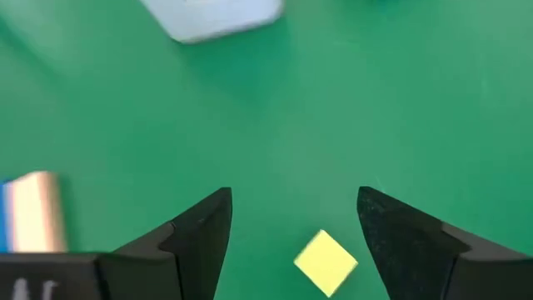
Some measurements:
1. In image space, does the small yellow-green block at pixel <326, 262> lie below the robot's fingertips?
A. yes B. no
A
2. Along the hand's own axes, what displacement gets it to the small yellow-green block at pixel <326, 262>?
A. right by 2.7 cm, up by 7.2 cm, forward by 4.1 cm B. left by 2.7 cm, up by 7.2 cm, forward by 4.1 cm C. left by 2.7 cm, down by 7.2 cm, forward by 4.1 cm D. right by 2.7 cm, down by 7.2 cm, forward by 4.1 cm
D
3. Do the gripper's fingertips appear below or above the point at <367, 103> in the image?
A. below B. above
A
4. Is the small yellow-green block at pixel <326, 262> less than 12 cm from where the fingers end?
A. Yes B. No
A
